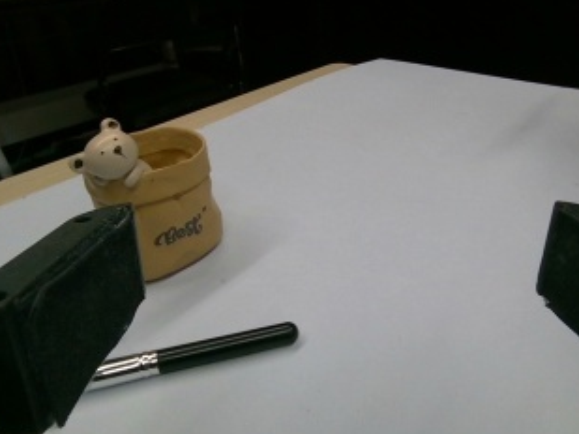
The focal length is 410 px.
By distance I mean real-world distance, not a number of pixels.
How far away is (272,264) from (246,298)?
34 mm

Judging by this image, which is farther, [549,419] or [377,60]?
[377,60]

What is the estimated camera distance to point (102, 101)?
48.22 inches

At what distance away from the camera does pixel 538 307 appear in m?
0.23

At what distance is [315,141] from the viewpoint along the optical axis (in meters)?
0.45

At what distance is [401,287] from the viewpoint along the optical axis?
256 mm

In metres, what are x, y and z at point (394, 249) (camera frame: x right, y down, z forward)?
(0.075, 0.023, 0.286)

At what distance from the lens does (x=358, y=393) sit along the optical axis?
0.20m

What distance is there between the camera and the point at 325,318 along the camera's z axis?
9.42 inches

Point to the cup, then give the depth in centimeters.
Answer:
(158, 204), 24.7 centimeters

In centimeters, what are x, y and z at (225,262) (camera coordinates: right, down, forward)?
(-4.4, 3.2, 28.6)

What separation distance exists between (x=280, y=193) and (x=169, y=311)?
0.15 m

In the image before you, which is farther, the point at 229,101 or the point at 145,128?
the point at 145,128

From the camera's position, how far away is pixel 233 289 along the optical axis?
0.27 meters

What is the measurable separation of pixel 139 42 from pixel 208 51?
32.73 inches

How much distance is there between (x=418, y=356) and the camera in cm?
21.3

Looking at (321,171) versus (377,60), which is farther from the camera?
(377,60)

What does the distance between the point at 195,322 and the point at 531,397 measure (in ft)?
0.60
